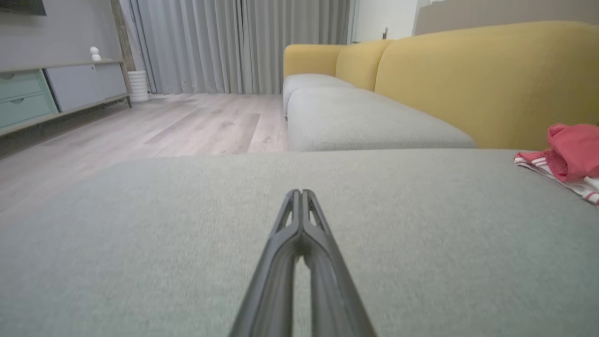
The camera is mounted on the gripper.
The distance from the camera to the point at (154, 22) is 2.970 meters.
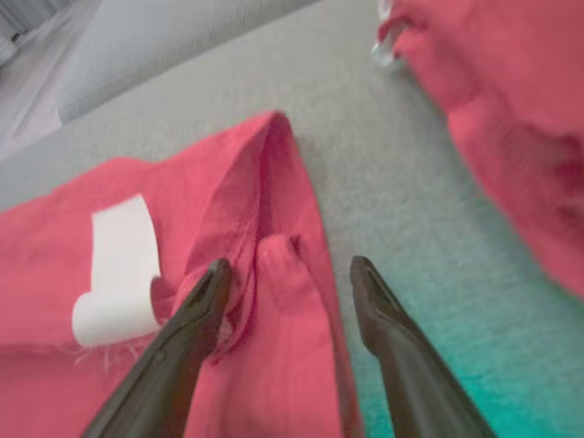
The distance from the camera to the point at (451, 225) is 0.102 meters.
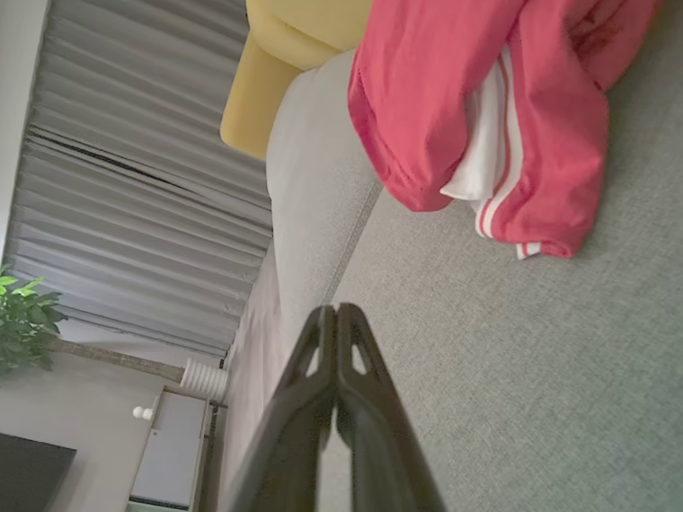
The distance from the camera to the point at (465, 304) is 0.220 meters.
